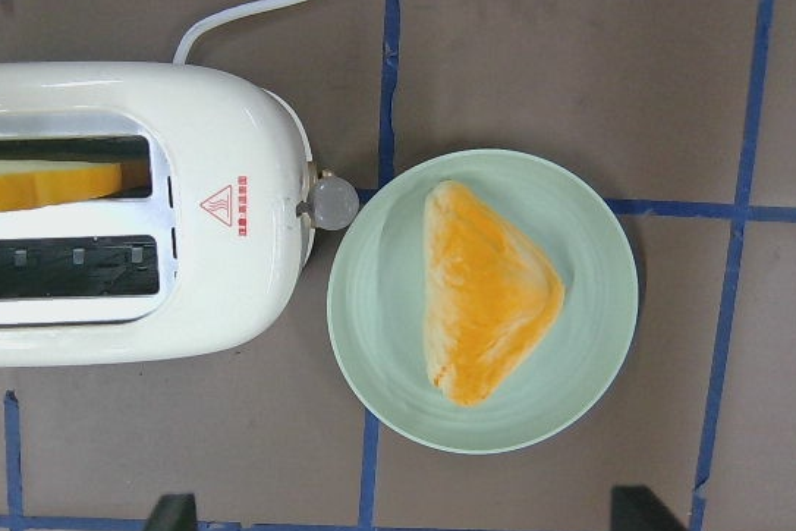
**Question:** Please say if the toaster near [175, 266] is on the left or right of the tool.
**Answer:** left

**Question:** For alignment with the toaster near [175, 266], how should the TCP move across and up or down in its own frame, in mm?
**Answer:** left by 87 mm, up by 39 mm

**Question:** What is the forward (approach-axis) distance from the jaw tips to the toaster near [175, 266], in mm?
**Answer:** 137 mm

